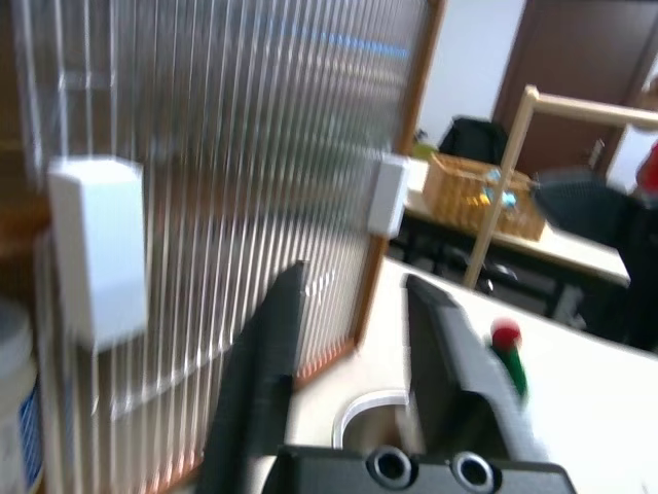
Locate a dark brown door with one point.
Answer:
(576, 62)

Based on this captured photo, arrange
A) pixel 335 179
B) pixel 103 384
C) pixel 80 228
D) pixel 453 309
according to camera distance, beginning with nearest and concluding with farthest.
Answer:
pixel 453 309 → pixel 80 228 → pixel 103 384 → pixel 335 179

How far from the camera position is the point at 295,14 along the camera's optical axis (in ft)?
0.571

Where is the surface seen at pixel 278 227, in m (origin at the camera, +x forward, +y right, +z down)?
(0.219, -0.027, -0.011)

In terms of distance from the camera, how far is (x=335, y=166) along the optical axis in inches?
9.54

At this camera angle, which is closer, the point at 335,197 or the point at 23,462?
the point at 23,462

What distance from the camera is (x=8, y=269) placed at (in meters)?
0.124

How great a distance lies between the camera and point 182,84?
0.143 meters

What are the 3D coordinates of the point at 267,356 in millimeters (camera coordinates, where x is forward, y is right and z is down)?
(66, -10, 18)

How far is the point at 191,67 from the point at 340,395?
0.869ft

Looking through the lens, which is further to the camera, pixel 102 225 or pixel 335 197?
pixel 335 197

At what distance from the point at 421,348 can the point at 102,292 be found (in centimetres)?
9.8

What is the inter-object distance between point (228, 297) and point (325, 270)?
0.091 meters

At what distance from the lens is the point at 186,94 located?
14.6cm

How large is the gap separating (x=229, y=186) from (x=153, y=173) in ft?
0.125

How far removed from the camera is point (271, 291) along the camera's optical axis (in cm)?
8.3

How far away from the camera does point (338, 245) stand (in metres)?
0.285

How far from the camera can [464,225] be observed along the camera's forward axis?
976mm
